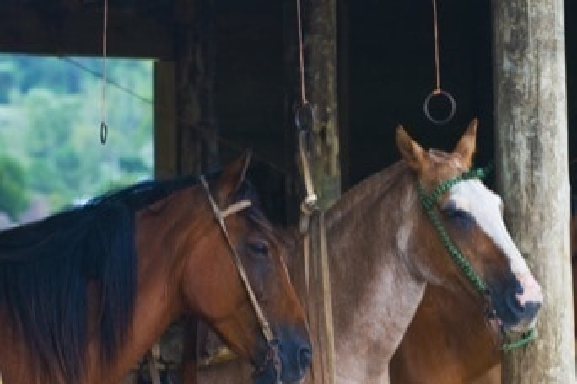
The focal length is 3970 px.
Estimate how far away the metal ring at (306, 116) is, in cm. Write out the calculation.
Edge pixels: (306, 101), (306, 132)
Actual span ≈ 11.6 cm
Apparent span = 132 - 101 = 31 px
Depth = focal length * actual span / apparent span = 3970 * 11.6 / 31 = 1485.5 cm
